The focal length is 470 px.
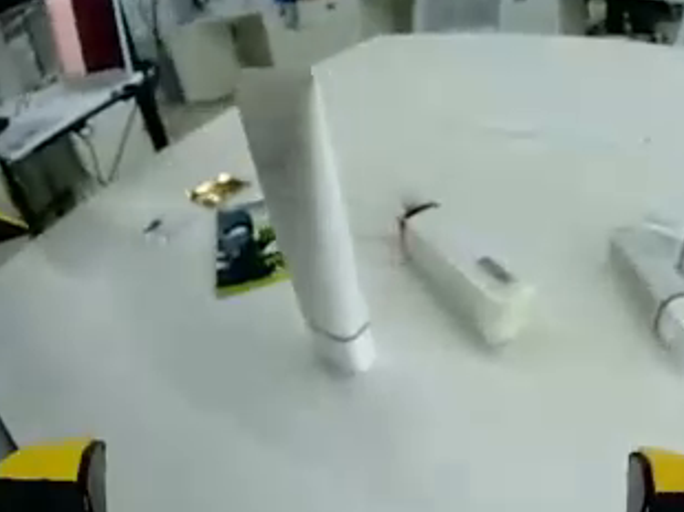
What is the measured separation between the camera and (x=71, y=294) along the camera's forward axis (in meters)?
0.43

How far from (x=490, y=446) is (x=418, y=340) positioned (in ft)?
0.30

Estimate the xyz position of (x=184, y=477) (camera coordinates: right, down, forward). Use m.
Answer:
(-0.095, 0.134, 0.247)

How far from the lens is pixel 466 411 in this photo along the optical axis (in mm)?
250

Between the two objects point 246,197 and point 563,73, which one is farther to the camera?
point 563,73

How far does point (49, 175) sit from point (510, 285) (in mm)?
1871

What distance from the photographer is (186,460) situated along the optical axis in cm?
25.8

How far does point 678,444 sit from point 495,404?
0.11 m

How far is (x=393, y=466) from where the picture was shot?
0.764 feet

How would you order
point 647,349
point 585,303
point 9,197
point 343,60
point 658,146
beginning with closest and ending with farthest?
point 647,349 → point 585,303 → point 658,146 → point 343,60 → point 9,197

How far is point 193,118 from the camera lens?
3.57 metres

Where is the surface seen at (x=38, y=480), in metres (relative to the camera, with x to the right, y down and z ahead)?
(-0.064, 0.048, 0.074)

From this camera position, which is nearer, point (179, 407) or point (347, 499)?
point (347, 499)

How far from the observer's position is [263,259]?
40.9 centimetres

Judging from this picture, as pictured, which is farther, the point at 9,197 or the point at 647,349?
the point at 9,197

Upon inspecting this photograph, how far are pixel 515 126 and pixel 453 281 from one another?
1.079 feet

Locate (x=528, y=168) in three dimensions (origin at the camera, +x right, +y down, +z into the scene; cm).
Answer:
(19.4, -9.0, 45.2)

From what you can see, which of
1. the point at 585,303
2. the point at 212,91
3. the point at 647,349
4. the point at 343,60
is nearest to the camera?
the point at 647,349

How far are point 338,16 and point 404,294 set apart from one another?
2670 millimetres

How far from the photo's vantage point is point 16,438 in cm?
28.5

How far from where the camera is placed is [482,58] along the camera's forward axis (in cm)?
82.5

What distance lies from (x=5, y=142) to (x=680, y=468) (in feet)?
2.92

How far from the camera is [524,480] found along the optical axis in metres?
0.21
